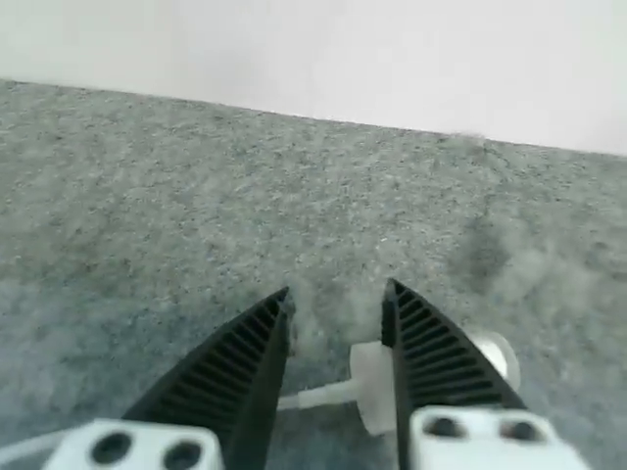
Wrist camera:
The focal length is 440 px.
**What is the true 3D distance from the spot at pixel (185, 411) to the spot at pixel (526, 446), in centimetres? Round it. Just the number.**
6

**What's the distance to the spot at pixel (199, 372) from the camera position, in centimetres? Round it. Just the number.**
10

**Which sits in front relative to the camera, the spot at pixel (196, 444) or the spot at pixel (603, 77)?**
spot at pixel (196, 444)

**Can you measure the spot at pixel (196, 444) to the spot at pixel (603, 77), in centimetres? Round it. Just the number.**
26

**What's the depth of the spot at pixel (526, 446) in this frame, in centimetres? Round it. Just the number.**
7

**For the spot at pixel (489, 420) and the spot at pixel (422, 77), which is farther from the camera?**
spot at pixel (422, 77)

